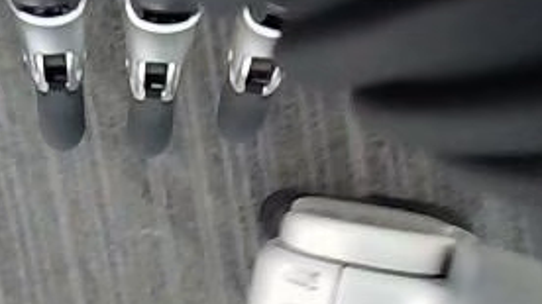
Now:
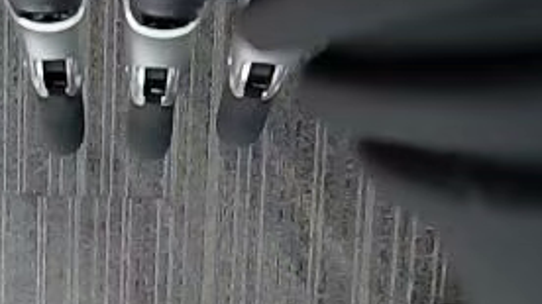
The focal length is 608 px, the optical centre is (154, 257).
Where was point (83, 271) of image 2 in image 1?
out of view
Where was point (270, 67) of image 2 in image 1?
on the gripper
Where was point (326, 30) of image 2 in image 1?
on the gripper
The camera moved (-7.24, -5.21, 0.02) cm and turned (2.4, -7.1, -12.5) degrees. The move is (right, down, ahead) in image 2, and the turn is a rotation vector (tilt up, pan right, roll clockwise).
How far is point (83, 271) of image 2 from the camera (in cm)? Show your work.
Same point in image 1: out of view, so can't triangulate
Estimated depth ≈ 77.8 cm
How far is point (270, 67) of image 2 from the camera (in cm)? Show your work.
Same point in image 1: it moves with the camera, so can't triangulate
Estimated depth ≈ 18.3 cm
